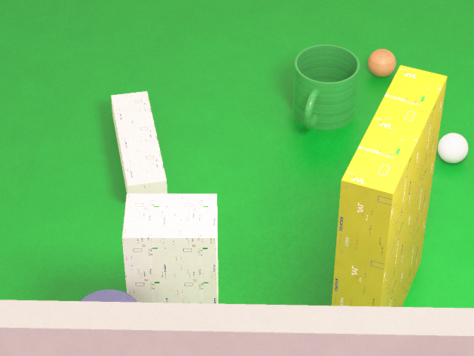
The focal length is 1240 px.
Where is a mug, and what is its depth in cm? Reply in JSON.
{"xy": [325, 97], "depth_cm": 165.7}
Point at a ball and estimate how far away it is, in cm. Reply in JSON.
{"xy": [381, 62], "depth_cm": 175.5}
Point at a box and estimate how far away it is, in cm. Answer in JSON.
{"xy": [389, 194], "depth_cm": 118.3}
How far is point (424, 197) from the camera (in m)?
1.395
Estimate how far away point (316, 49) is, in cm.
170.6
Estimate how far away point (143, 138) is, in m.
1.626
